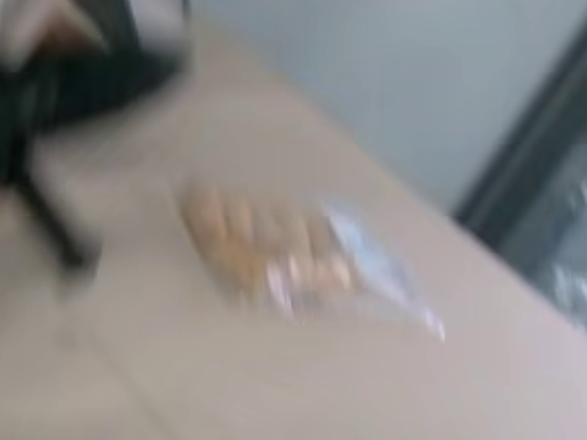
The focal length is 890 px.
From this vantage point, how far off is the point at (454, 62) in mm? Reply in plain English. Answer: It's about 848mm away.
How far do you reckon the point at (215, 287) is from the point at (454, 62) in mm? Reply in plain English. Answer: I get 485mm.
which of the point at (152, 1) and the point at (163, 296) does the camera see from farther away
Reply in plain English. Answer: Looks like the point at (163, 296).
